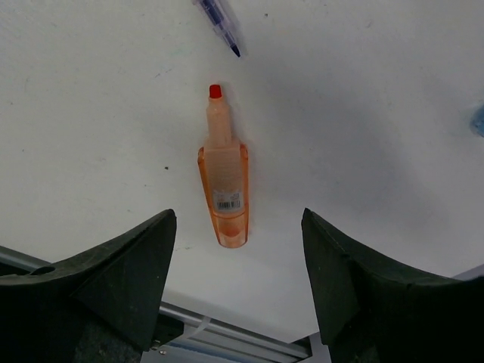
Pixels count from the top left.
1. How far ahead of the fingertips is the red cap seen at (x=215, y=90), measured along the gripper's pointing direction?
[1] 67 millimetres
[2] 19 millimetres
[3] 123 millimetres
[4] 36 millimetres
[4]
